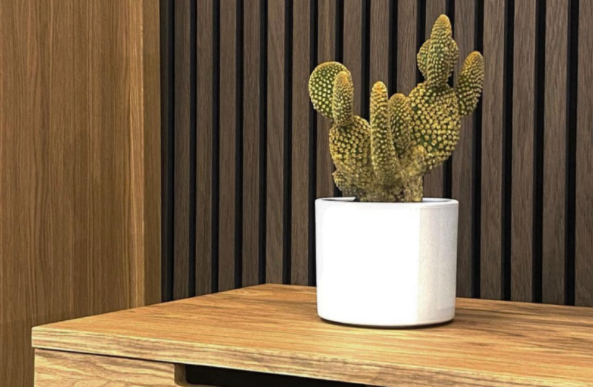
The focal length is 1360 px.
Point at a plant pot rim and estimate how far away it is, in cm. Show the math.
Pixel: (391, 203)
Edge pixels: (315, 200), (458, 203)
Size in pixels = √((458 - 315)² + (203 - 200)²) = 143 px
Physical size ≈ 14.3 cm
Depth = focal length · physical size / size in pixels = 1360 · 14.3 / 143 = 136.0 cm
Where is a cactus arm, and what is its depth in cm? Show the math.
Pixel: (382, 136)
Edge pixels: (376, 83), (387, 184)
Size in pixels = √((387 - 376)² + (184 - 83)²) = 102 px
Physical size ≈ 9.7 cm
Depth = focal length · physical size / size in pixels = 1360 · 9.7 / 102 = 129.3 cm
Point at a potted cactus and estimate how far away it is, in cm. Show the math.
Pixel: (387, 191)
Edge pixels: (373, 324), (439, 17)
Size in pixels = √((439 - 373)² + (324 - 17)²) = 314 px
Physical size ≈ 30.8 cm
Depth = focal length · physical size / size in pixels = 1360 · 30.8 / 314 = 133.4 cm
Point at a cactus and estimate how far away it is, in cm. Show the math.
Pixel: (398, 122)
Edge pixels: (333, 177), (478, 52)
Size in pixels = √((478 - 333)² + (177 - 52)²) = 191 px
Physical size ≈ 19.0 cm
Depth = focal length · physical size / size in pixels = 1360 · 19.0 / 191 = 135.3 cm
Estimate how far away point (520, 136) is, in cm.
155.7
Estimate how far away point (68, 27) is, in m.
1.665
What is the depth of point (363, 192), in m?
1.370
